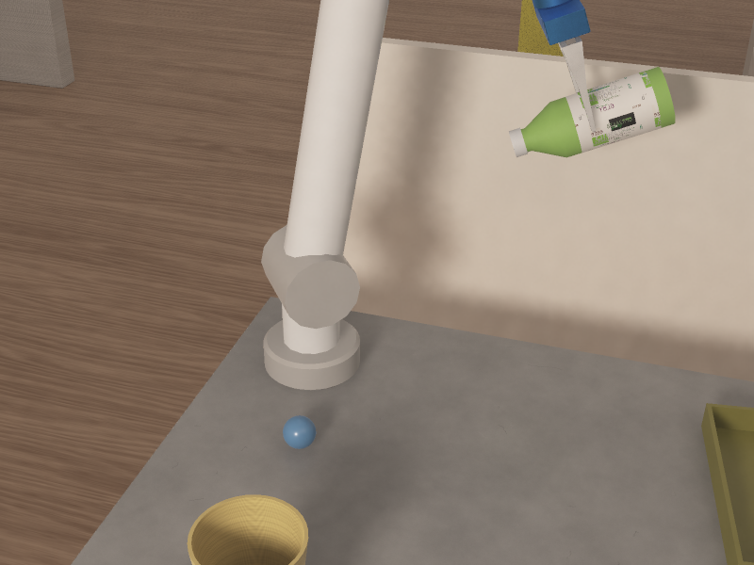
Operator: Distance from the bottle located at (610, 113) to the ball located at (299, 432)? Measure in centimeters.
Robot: About 46.0 cm.
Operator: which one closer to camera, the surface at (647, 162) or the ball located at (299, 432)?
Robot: The ball located at (299, 432).
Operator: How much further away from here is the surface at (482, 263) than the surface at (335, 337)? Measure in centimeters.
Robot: About 29.3 cm.
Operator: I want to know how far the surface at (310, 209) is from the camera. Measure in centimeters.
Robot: About 99.7 cm.
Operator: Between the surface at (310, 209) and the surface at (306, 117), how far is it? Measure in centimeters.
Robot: About 9.1 cm.
